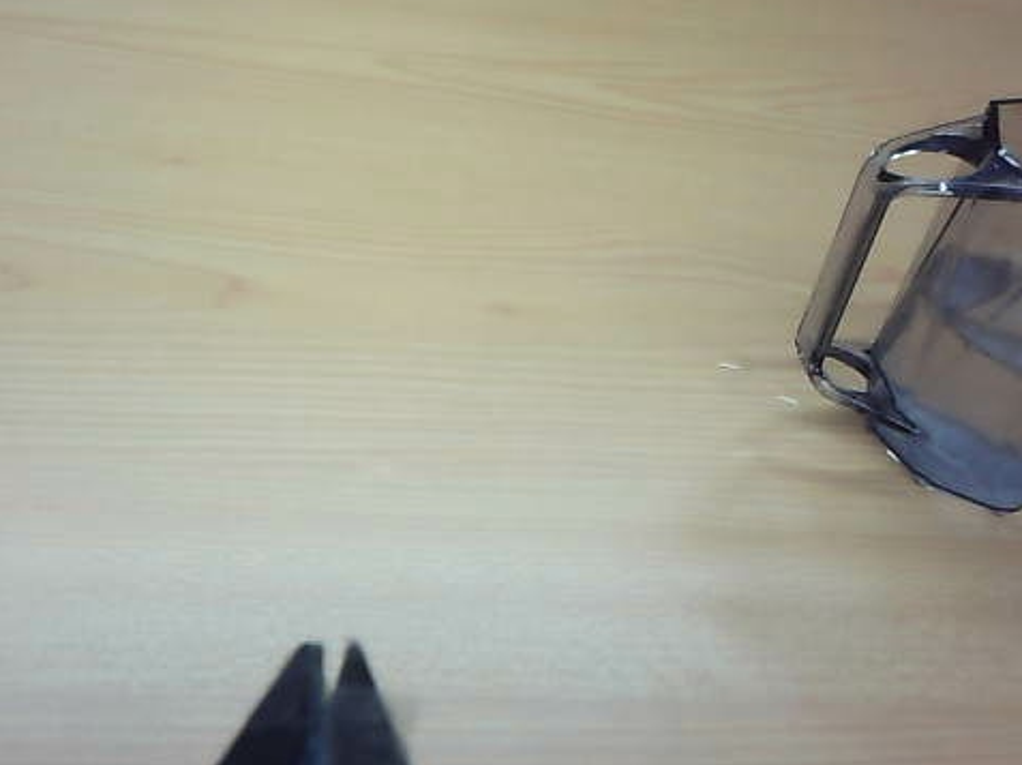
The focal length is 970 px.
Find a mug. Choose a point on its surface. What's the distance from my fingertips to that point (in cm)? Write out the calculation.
Where the fingertips would meet: pixel (330, 683), depth ≈ 9.5 cm
Mug: pixel (971, 382), depth ≈ 27.4 cm
Ahead = object depth - fingertip depth = 27.4 - 9.5 = 17.9 cm
Right of the fingertips ≈ 16.2 cm
Down from the fingertips ≈ -1.3 cm
Straight-line distance = √(ahead² + right² + down²) = √(17.9² + 16.2² + (-1.3)²) = 24.2 cm
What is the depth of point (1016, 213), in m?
0.245
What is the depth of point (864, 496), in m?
0.292
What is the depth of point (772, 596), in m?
0.259
